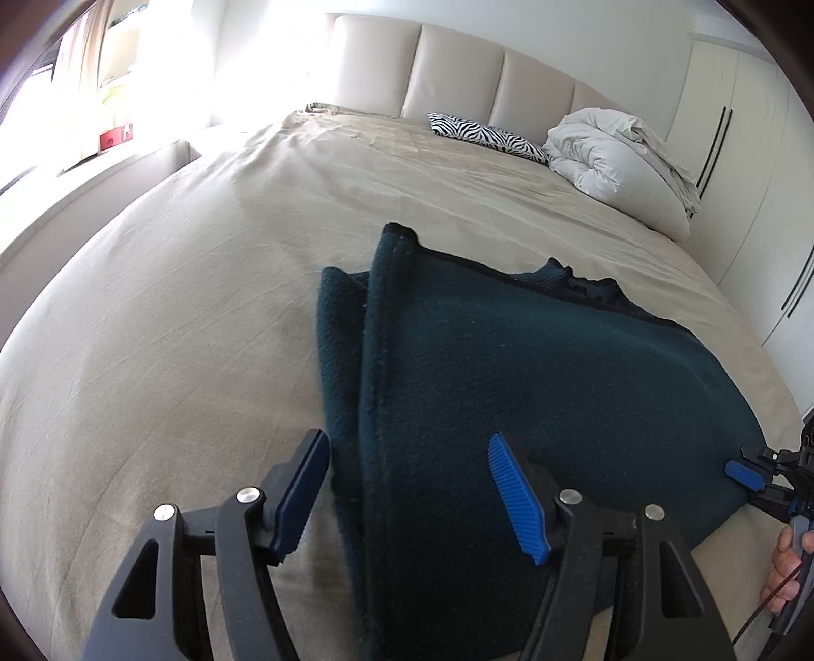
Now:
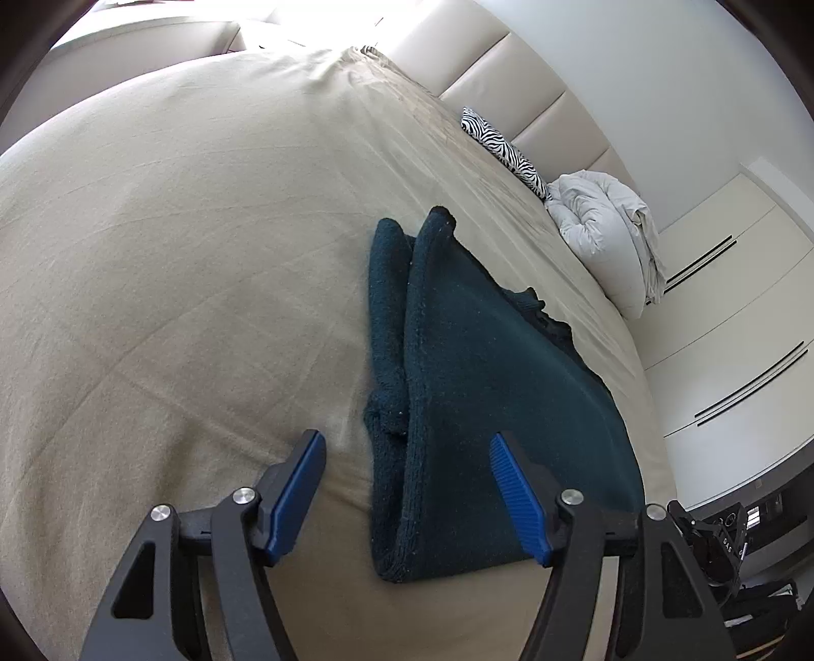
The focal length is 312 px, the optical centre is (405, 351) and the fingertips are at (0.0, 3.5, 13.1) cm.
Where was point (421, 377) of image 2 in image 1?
[376, 448]
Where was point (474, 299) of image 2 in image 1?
[465, 308]
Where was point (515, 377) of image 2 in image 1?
[538, 383]
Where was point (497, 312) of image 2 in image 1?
[504, 309]
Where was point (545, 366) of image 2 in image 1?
[586, 346]
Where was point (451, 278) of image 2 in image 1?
[427, 297]
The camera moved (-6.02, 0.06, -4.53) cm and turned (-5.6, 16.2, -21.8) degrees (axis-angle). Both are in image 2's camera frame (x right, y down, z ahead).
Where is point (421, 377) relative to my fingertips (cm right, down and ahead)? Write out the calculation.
Match in image 1: (376, 448)
Lens distortion: small
With the camera's turn undone = (376, 448) rotated by (5.6, -16.2, 21.8) degrees = (255, 387)
Parallax in x = 255 - 421 = -166 px
Pixels from centre = 255 - 405 = -150 px
Depth = (focal length × move right - pixels from centre × move ahead) / parallax = (312 × (-6.02) - (-150) × (-4.53)) / (-166) = (-1878.24 - 679.5) / (-166) = -2557.74 / (-166) = 15.4 cm
Right of the camera = (x - centre x) × depth / focal length = (421 - 405) × 15.4 / 312 = 0.8 cm
Down from the camera = (y - centre y) × depth / focal length = (377 - 351) × 15.4 / 312 = 1.3 cm
Offset = (right, down, depth) - fingertips = (0.8, 1.3, 15.4) - (0.0, 3.5, 13.1) = (0.8, -2.2, 2.3) cm
Between the fingers? no
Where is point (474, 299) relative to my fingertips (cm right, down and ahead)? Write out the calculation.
Match in image 1: (465, 308)
Lens distortion: small
With the camera's turn undone = (465, 308) rotated by (5.6, -16.2, 21.8) degrees = (396, 287)
Parallax in x = 396 - 474 = -78 px
Pixels from centre = 396 - 405 = -9 px
Depth = (focal length × move right - pixels from centre × move ahead) / parallax = (312 × (-6.02) - (-9) × (-4.53)) / (-78) = (-1878.24 - 40.77) / (-78) = -1919.01 / (-78) = 24.6 cm
Right of the camera = (x - centre x) × depth / focal length = (474 - 405) × 24.6 / 312 = 5.4 cm
Down from the camera = (y - centre y) × depth / focal length = (299 - 351) × 24.6 / 312 = -4.1 cm
Offset = (right, down, depth) - fingertips = (5.4, -4.1, 24.6) - (0.0, 3.5, 13.1) = (5.4, -7.6, 11.5) cm
Between the fingers? no
